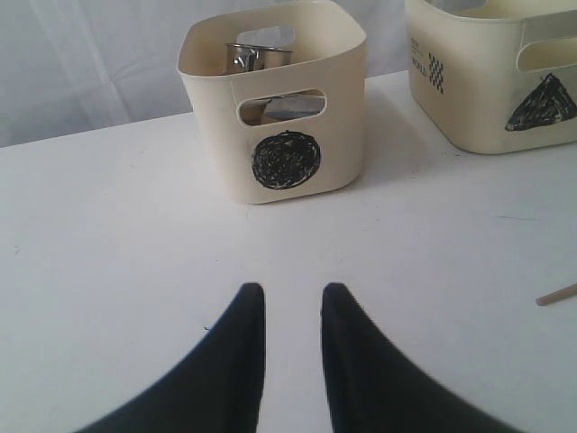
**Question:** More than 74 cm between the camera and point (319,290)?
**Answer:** No.

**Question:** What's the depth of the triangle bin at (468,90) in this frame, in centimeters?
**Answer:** About 45.0 cm.

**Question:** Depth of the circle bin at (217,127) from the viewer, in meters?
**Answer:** About 0.405 m.

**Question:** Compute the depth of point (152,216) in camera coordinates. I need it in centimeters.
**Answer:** About 48.7 cm.

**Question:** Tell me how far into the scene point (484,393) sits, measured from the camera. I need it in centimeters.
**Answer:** About 26.7 cm.

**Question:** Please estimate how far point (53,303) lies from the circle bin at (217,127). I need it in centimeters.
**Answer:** About 21.0 cm.

